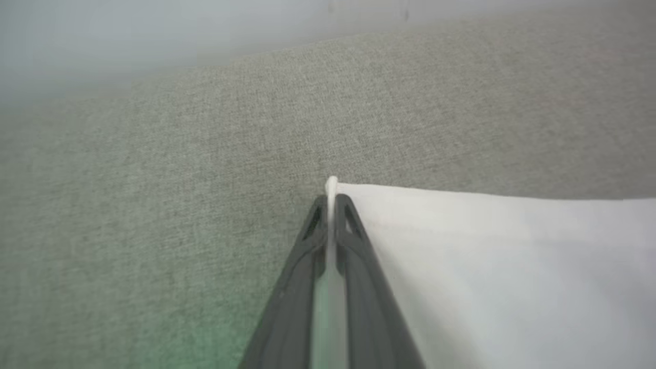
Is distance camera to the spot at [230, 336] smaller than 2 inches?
no
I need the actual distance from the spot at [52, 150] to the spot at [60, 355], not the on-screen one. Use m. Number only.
0.079
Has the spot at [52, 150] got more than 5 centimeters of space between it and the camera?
yes
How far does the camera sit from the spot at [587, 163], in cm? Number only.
9.6
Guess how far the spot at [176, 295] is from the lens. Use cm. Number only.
8.3
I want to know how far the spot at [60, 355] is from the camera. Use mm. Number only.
69
